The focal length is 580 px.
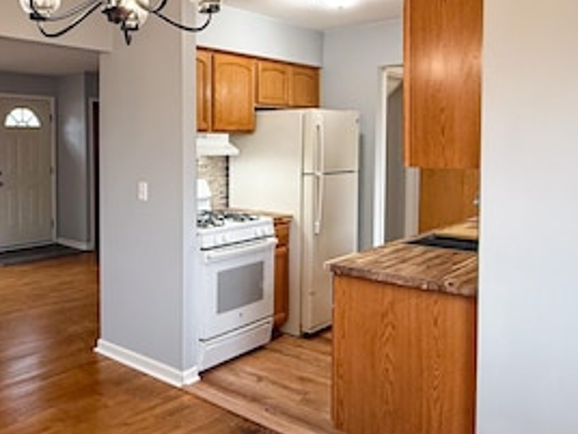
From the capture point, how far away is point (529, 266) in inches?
96.0

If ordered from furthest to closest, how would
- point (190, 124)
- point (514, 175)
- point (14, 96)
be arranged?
point (14, 96) → point (190, 124) → point (514, 175)

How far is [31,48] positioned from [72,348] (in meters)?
2.55

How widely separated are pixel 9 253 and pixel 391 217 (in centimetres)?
450

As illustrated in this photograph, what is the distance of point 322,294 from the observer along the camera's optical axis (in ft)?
15.5

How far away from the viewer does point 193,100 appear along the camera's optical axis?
11.2ft

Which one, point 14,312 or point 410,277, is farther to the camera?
point 14,312

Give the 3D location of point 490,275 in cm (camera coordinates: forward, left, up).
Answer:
(250, -71, -20)

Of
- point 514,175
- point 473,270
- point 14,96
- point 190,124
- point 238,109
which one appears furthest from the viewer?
point 14,96

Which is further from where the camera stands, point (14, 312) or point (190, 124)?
point (14, 312)

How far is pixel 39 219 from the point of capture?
7311mm

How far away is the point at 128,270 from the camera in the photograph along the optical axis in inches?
146

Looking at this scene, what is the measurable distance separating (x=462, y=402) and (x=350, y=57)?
10.3 ft

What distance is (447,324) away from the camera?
2.67m

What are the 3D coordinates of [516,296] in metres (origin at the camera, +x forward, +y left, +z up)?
(2.47, -0.78, -0.28)

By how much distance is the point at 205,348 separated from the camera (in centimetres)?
374

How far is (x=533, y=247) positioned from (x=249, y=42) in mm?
2547

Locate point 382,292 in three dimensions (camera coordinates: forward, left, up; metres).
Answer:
(2.80, -0.37, -0.32)

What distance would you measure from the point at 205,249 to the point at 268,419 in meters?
1.05

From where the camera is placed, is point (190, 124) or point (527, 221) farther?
point (190, 124)

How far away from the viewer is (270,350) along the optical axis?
428cm

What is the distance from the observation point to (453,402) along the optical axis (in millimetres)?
2695

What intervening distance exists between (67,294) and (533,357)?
405 centimetres
